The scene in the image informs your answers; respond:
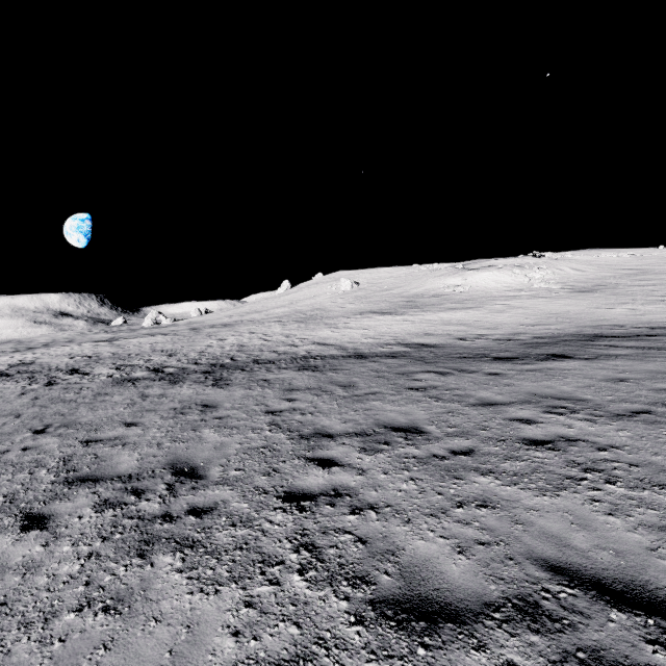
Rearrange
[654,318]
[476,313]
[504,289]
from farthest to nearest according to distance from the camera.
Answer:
1. [504,289]
2. [476,313]
3. [654,318]

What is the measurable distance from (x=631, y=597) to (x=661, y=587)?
0.33 meters

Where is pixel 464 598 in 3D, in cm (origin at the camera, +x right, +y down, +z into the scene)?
(115, 232, 291)

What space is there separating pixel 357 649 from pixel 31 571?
145 inches

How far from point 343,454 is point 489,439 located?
8.61 ft

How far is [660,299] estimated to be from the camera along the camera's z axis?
2583 centimetres

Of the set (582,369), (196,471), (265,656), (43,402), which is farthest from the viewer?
(43,402)

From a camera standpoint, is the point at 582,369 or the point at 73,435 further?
the point at 582,369

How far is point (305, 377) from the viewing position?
41.0 ft

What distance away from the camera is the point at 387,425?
278 inches

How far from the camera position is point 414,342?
62.2 feet

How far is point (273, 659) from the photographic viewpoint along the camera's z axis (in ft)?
8.33

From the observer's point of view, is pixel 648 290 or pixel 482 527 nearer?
pixel 482 527

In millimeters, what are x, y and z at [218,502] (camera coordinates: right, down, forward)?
(-1628, 2394, 4715)

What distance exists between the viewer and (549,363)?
11336 mm

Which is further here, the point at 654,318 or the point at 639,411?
the point at 654,318

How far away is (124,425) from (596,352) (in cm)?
1588

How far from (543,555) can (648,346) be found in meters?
14.0

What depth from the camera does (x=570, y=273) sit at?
4019 cm

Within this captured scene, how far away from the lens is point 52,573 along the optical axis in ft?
11.8

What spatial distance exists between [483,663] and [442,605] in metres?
0.49

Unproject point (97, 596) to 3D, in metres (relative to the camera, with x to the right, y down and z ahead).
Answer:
(-2.31, 2.58, 3.26)

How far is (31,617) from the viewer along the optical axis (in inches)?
121
